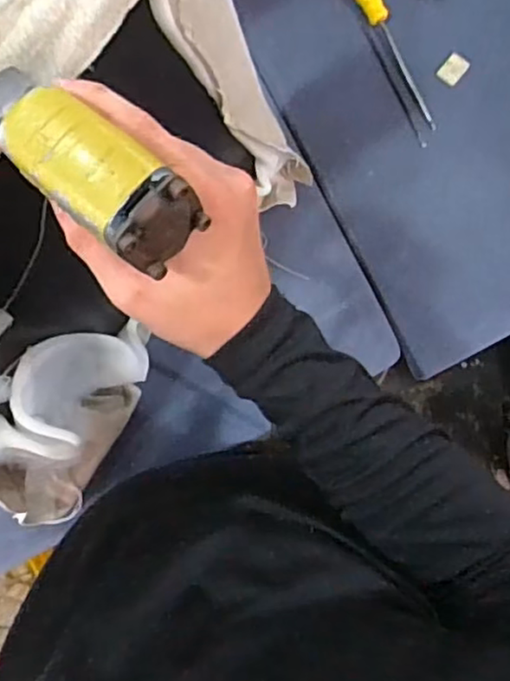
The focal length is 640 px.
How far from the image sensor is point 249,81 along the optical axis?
1.893 ft

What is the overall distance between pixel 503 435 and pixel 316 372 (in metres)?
1.27

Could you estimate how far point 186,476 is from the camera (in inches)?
20.11

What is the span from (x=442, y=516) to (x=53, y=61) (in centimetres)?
34.6

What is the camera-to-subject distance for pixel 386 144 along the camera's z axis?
30.41 inches

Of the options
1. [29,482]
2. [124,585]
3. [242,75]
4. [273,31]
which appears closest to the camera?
[124,585]

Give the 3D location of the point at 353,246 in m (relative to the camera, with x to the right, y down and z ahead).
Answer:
(0.123, -0.114, 0.779)

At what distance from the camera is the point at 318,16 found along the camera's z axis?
0.78 meters

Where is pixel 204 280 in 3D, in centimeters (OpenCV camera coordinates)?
(-2.5, -3.1, 33.5)

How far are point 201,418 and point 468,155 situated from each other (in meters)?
0.45

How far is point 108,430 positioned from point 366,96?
0.49 m

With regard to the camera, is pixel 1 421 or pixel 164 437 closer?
pixel 1 421

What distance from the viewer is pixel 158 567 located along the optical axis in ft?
1.25

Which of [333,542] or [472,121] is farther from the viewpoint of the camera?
[472,121]

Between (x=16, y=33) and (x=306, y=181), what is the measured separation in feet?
1.48

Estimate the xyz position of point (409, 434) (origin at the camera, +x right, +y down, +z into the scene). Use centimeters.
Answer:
(9.7, 5.8, 39.0)

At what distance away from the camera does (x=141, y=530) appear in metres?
0.44

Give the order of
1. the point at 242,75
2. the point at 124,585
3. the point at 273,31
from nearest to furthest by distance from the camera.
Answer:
the point at 124,585 < the point at 242,75 < the point at 273,31

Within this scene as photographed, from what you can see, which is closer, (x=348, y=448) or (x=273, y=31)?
(x=348, y=448)

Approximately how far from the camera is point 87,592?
0.38 metres

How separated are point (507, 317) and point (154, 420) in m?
0.44

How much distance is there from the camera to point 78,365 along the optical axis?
66.3 centimetres

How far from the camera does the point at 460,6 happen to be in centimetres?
77.2
